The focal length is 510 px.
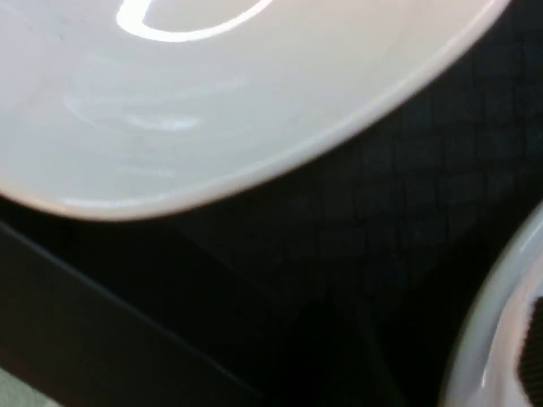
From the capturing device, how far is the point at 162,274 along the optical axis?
0.109 meters

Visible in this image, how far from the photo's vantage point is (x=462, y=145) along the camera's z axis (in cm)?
13.0

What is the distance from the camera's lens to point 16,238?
3.60 inches

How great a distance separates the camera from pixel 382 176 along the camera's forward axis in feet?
0.420

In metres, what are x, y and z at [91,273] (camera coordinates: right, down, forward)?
(-0.034, 0.013, 0.096)

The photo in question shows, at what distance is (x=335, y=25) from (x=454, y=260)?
67 mm

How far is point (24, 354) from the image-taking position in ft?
0.313

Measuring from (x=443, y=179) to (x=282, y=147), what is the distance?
5.8cm

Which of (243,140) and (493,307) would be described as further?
(493,307)

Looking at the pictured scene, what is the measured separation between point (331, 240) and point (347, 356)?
0.040 m

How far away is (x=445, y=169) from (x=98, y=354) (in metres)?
0.092

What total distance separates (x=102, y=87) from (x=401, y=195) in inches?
2.95

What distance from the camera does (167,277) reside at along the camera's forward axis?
10.9 centimetres

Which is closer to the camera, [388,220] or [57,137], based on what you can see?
[57,137]

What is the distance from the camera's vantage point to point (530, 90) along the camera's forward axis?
0.425 ft

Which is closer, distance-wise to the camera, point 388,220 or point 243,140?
point 243,140

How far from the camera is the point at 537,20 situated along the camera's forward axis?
12.6cm

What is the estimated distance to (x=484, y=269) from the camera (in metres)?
0.136

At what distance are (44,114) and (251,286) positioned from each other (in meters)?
0.062

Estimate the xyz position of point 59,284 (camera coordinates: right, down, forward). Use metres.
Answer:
(-0.040, 0.015, 0.094)

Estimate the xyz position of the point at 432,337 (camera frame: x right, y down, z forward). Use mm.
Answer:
(42, 36, 138)
